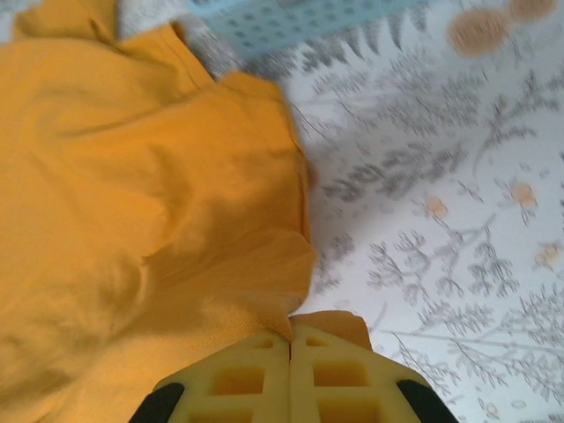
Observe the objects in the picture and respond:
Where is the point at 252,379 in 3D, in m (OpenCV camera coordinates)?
(-0.007, 0.036, 0.072)

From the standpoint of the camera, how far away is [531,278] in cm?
23.0

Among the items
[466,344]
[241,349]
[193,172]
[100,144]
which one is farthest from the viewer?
[100,144]

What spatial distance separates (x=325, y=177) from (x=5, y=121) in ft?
1.199

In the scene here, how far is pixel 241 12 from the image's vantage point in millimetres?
250

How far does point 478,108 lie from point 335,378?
0.829 feet

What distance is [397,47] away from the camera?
0.917 feet

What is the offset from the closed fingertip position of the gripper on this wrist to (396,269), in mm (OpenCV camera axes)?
(82, 8, 163)

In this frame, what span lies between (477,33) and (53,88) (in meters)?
0.408

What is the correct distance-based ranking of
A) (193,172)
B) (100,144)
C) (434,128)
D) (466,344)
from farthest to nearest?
(100,144) → (193,172) → (434,128) → (466,344)

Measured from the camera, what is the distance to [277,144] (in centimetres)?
28.8

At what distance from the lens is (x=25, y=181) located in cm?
36.8

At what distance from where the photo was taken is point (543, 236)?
23.1 cm

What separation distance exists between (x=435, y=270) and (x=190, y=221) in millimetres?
206

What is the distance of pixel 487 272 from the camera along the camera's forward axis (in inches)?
9.37

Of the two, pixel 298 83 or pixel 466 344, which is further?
pixel 298 83

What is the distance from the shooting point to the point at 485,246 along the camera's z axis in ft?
0.790

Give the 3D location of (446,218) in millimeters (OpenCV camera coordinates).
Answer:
(118, 6, 251)

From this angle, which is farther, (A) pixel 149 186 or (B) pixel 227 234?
(A) pixel 149 186

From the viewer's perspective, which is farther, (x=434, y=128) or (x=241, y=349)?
(x=434, y=128)

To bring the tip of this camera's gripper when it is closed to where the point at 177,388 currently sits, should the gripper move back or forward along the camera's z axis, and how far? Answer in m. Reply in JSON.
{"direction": "back", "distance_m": 0.031}

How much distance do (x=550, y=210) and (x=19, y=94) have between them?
511 millimetres

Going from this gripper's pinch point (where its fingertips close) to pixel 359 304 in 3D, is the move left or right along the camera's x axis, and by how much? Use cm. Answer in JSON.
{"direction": "right", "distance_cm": 5.6}

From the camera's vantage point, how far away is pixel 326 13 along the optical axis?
0.269m

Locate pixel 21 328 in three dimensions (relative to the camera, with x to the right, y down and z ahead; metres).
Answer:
(-0.265, 0.118, 0.343)

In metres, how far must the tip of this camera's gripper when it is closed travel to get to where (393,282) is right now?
0.181

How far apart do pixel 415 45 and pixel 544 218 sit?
0.162 meters
